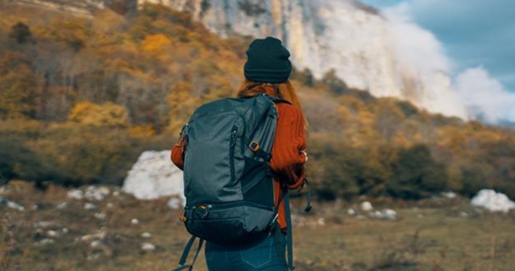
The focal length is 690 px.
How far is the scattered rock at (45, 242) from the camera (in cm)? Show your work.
Opposite edges: (34, 244), (54, 239)
Actual size: about 30.3 cm
Size in the image = sqrt((54 - 34)^2 + (244 - 239)^2) = 21 px
Depth = focal length * actual size / size in the image = 690 * 30.3 / 21 = 995.6 cm
